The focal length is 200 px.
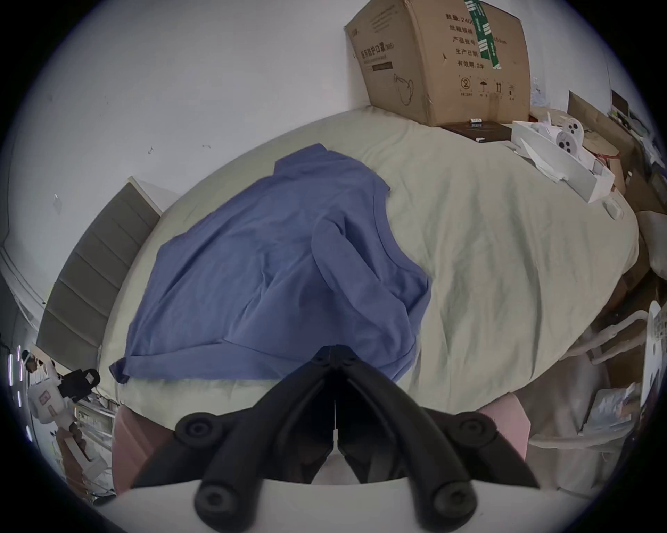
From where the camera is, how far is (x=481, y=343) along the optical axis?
0.454 ft

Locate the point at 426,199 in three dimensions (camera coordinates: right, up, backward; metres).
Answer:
(0.139, 0.100, -0.263)

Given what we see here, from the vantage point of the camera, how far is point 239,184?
55.8 cm

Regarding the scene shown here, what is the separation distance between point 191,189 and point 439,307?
4.229 ft

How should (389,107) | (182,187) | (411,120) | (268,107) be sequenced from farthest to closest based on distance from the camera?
(182,187), (268,107), (389,107), (411,120)

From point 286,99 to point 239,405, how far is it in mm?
1168

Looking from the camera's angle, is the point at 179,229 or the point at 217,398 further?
the point at 179,229

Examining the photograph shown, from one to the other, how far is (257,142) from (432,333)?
1.16 meters

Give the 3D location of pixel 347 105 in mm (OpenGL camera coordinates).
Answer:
(75, 862, -821)

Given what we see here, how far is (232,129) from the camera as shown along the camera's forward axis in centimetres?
79.9

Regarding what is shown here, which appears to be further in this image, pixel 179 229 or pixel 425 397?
pixel 179 229

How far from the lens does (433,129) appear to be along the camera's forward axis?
422 millimetres

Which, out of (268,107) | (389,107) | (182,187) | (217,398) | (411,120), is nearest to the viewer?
(217,398)

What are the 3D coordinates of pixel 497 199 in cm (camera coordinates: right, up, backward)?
(25.3, 10.4, -22.2)

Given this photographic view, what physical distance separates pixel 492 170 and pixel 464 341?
1.077 ft

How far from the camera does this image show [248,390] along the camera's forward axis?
0.18 m

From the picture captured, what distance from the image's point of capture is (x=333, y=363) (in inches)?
3.40

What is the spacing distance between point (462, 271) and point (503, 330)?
77 mm

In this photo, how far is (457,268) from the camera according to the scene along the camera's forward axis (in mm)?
189

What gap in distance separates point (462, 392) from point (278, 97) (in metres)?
1.20

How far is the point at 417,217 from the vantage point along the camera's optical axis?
0.815 ft

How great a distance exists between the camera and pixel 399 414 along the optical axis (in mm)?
51
